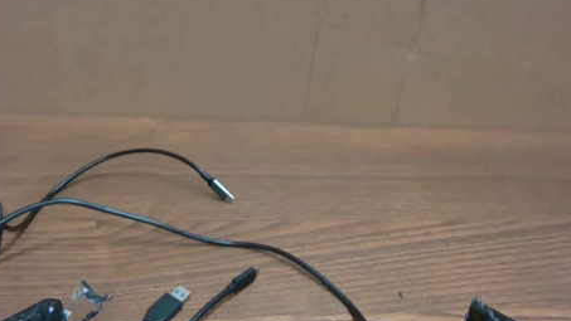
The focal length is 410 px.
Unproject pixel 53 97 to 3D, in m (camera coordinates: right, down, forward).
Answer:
(-0.330, -0.089, 0.572)

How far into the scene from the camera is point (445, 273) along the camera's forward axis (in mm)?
366

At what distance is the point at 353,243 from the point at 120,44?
16.12 inches

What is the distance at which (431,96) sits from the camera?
661 mm

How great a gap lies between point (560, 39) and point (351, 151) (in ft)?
1.26

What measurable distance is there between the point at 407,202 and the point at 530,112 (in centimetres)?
38.1

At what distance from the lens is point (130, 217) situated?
385 mm

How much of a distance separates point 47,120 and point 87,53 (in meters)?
0.11

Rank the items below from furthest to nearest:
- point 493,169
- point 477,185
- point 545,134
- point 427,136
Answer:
1. point 545,134
2. point 427,136
3. point 493,169
4. point 477,185

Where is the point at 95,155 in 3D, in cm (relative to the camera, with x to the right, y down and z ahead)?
(-23.0, -0.6, 48.7)

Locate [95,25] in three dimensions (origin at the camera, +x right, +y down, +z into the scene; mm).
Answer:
(-253, -179, 540)

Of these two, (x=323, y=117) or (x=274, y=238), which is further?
(x=323, y=117)

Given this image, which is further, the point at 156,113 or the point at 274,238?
the point at 156,113

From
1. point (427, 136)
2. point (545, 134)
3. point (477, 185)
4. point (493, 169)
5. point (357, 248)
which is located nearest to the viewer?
point (357, 248)

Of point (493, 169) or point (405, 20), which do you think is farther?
point (405, 20)

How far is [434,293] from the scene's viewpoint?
1.121ft

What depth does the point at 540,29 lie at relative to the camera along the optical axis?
0.64m

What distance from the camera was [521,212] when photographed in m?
0.47

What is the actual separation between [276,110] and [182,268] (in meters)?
0.35

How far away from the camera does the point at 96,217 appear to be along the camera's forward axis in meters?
0.38

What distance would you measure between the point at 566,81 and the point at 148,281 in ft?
2.33

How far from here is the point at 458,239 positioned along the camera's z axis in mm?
412

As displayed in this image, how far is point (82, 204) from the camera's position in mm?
392
